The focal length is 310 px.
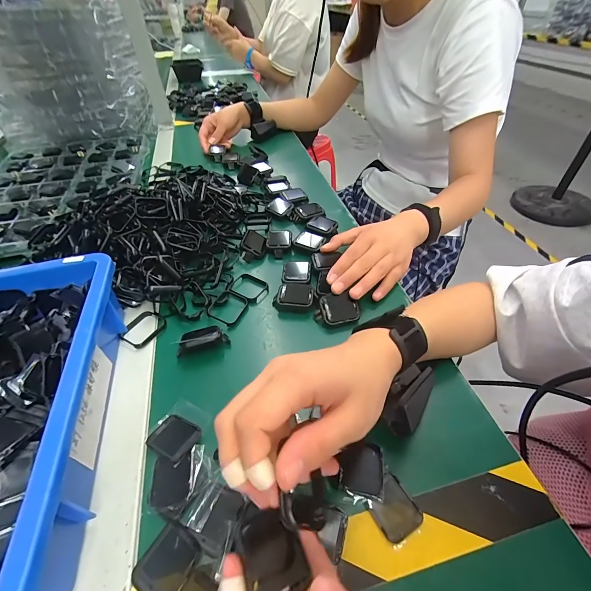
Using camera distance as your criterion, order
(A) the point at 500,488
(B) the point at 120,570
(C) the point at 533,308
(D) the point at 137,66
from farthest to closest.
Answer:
(D) the point at 137,66, (C) the point at 533,308, (A) the point at 500,488, (B) the point at 120,570

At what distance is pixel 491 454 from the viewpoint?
0.255 m

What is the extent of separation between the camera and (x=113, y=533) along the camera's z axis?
22.3 cm

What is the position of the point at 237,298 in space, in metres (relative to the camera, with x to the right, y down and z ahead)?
(-0.071, 0.004, 0.382)

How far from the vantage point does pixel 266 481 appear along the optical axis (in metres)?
0.154

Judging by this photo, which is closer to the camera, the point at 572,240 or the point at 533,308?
the point at 533,308

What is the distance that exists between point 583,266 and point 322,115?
0.720m

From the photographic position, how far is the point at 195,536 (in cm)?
21.7

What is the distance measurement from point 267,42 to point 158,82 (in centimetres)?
73.4

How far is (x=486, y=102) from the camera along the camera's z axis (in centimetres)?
45.3

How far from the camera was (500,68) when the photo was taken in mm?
441

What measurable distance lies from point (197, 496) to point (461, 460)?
0.211m

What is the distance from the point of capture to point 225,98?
3.129 feet

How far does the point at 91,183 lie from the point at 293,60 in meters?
0.956

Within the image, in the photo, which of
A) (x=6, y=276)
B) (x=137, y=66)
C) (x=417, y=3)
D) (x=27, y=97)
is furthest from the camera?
(x=137, y=66)

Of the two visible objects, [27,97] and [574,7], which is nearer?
[27,97]

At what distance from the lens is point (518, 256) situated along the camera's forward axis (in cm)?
154.1

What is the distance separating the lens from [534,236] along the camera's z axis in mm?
1706

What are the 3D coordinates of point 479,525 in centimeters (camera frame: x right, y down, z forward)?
(13.2, 16.5, 22.2)

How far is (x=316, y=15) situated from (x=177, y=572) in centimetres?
143.4

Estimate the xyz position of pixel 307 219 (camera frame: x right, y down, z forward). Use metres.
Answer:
(0.019, -0.119, 0.487)

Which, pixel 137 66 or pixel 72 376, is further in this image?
pixel 137 66

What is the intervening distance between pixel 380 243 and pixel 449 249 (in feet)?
1.397
